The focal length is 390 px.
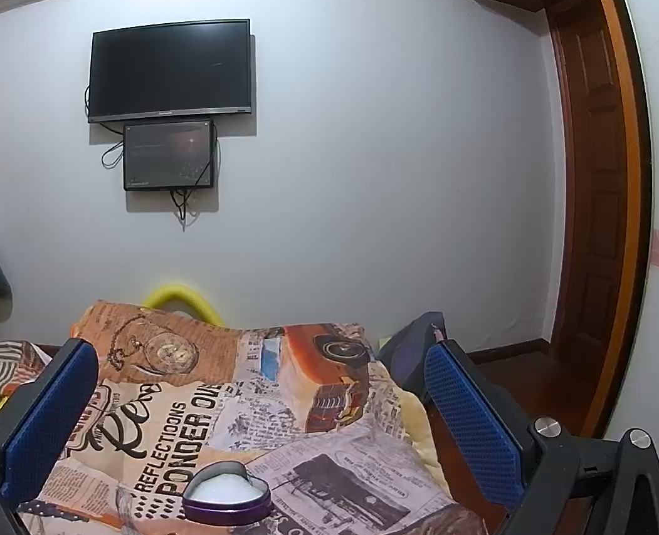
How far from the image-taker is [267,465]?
19.05 inches

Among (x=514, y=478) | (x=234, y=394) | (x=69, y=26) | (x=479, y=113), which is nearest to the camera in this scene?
(x=514, y=478)

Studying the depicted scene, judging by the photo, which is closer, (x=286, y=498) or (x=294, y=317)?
(x=286, y=498)

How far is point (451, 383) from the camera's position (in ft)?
0.37

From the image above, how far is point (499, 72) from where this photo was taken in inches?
70.35

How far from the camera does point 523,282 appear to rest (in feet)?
6.70

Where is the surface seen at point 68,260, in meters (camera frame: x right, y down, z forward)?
(-1.195, -0.014, 1.495)

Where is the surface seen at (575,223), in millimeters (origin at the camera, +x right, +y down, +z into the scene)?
(1397, -207, 1842)

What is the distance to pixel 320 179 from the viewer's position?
66.14 inches

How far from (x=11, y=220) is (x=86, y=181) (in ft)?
1.54

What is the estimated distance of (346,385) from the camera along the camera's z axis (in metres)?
0.84

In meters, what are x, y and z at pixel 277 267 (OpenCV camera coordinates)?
(-0.231, -0.001, 1.712)

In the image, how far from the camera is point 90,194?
1.47m

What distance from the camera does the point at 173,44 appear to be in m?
1.36

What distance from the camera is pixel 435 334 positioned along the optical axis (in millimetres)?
1648

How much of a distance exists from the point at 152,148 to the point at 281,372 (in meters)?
1.10

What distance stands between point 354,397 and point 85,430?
0.49 meters

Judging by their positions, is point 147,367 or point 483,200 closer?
point 147,367

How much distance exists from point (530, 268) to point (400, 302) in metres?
0.85

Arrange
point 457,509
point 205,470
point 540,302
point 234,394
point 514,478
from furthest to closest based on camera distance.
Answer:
point 540,302 → point 234,394 → point 205,470 → point 457,509 → point 514,478

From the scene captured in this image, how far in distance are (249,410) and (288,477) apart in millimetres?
179

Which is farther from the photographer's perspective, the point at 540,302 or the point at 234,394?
the point at 540,302

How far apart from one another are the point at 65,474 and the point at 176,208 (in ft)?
4.53
